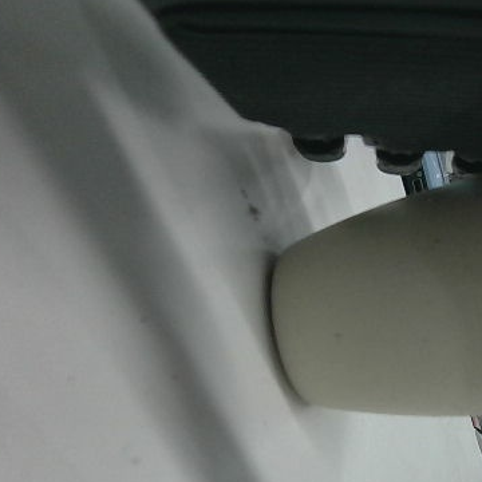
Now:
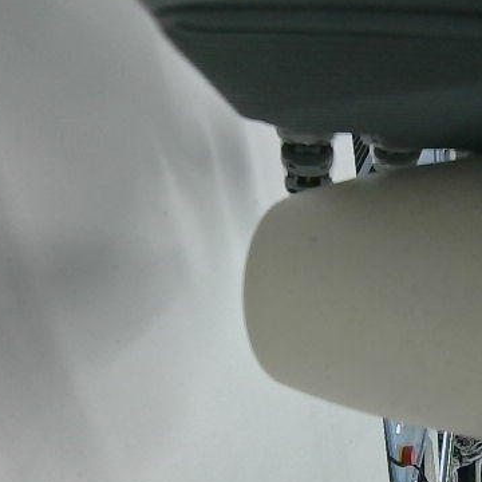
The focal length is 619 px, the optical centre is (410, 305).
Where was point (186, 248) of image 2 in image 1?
hidden
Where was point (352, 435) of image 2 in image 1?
[457, 423]
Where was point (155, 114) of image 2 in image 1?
[325, 215]
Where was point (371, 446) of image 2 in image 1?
[466, 426]
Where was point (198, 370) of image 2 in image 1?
[390, 415]
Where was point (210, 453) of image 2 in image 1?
[410, 480]
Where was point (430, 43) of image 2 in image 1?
on the gripper
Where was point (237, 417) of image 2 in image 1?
[412, 442]
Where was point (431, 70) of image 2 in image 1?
on the gripper
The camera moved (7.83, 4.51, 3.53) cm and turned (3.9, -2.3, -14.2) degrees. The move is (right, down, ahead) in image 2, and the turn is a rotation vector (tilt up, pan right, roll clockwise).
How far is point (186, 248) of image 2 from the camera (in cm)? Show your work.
Match in image 1: hidden, so can't triangulate
Depth: about 25.7 cm
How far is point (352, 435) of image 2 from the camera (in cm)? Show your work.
Match in image 1: (457, 423)
Lens distortion: small
Without the rotation = (457, 423) rotated by (-3.9, 2.3, 14.2) degrees = (447, 479)
Parallax in x = 447 - 352 = 95 px
Pixels from centre = 447 - 410 = 37 px
Depth = (focal length * move right - pixels from centre * move ahead) / parallax = (619 * 7.83 - 37 * 3.53) / 95 = (4846.77 - 130.61) / 95 = 4716.16 / 95 = 49.6 cm
